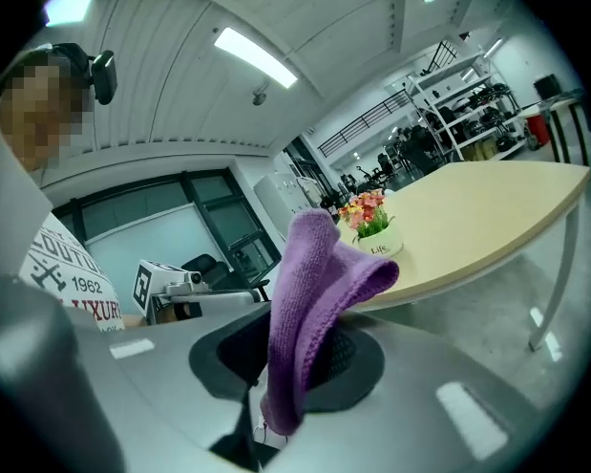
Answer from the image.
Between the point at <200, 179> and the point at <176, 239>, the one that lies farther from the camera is the point at <200, 179>.
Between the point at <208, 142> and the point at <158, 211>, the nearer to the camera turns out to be the point at <158, 211>.
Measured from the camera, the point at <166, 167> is 5 feet away.
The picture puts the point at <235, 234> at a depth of 8 feet.
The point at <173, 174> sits 6 feet from the camera.
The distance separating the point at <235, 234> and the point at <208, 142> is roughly 6 feet.
